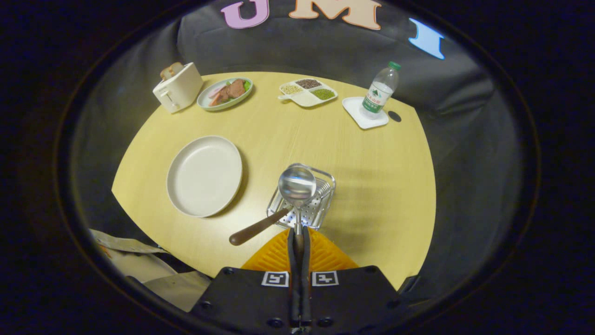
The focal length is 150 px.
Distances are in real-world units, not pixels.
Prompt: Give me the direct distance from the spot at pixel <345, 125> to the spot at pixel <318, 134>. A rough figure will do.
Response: Approx. 89 mm

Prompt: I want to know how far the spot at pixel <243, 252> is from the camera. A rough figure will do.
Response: Approx. 259 mm

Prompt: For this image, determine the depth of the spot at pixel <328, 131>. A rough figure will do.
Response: Approx. 383 mm

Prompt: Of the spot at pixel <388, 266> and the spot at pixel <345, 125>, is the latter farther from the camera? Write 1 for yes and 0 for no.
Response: 1

